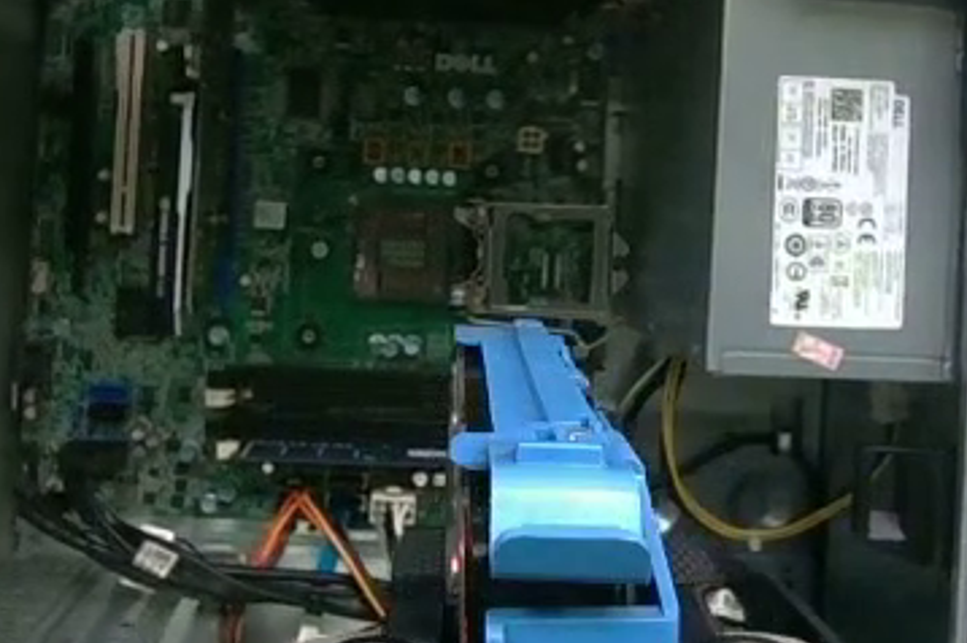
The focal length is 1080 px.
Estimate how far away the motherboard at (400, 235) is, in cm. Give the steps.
Real size ≈ 24.5 cm
Endpoints: (36, 209), (615, 251)
Size in the image = sqrt((615 - 36)^2 + (251 - 209)^2) = 581 px
Depth = focal length * real size / size in the image = 1080 * 24.5 / 581 = 45.5 cm
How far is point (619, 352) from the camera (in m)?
0.477
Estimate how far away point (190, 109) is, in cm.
39.0
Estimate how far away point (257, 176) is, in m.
0.460
